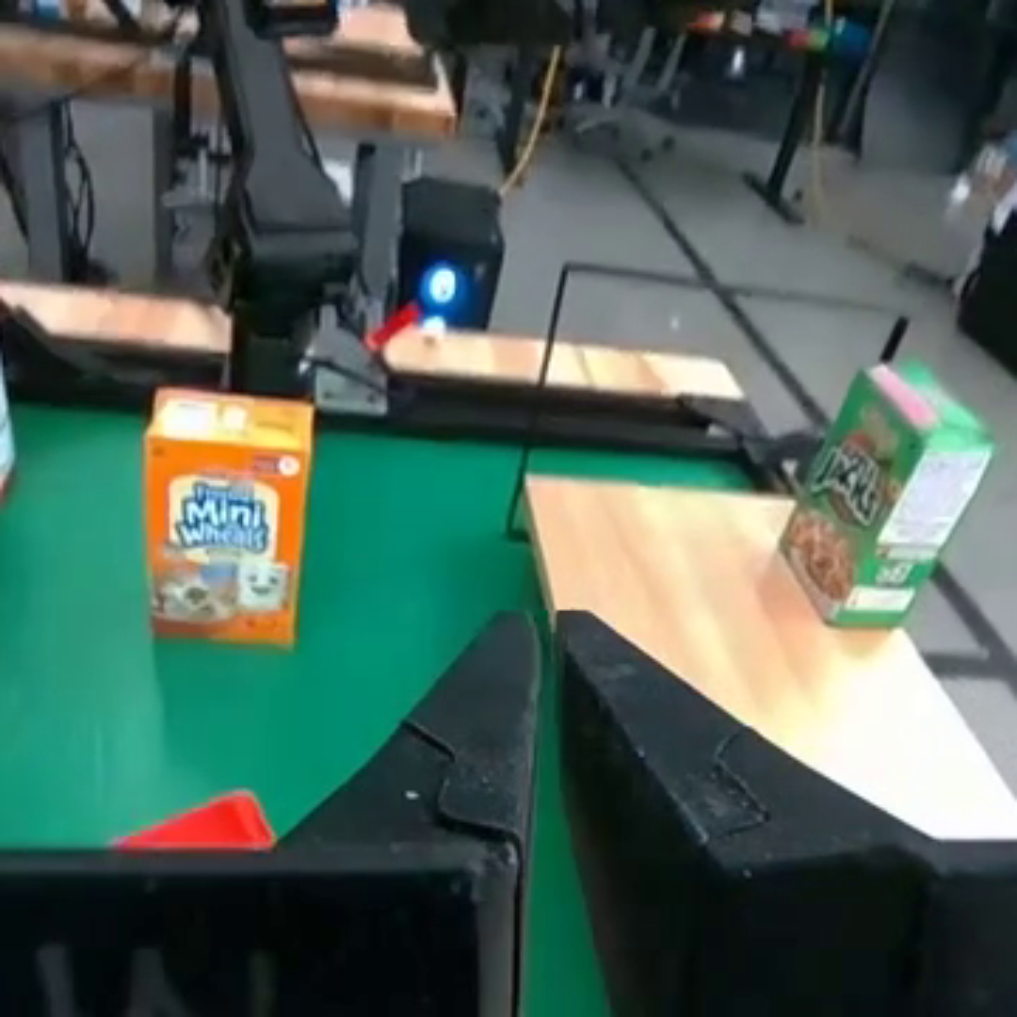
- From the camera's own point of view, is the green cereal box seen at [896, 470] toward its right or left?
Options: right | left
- right
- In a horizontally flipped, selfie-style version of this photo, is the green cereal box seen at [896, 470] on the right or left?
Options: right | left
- left
